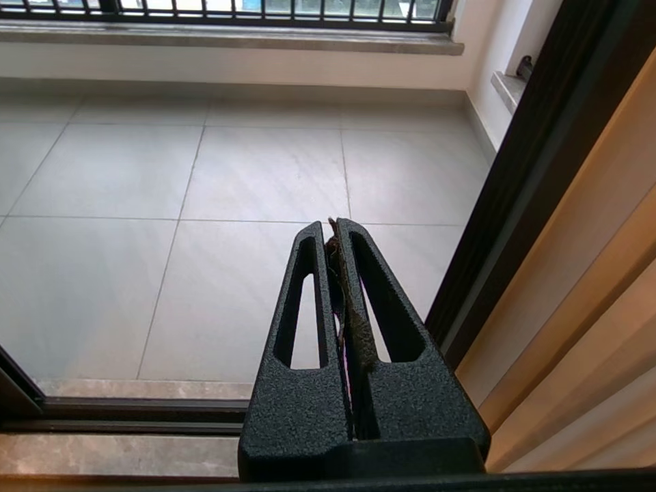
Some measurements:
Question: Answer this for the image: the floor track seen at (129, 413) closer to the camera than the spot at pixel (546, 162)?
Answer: No

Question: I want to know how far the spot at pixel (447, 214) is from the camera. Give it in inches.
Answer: 62.5 in

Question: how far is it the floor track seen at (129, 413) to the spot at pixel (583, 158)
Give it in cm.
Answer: 100.5 cm

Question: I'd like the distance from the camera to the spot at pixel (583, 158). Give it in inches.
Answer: 17.4 in

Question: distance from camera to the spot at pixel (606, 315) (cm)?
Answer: 46.3 cm

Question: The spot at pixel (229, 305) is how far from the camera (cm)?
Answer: 124.9 cm

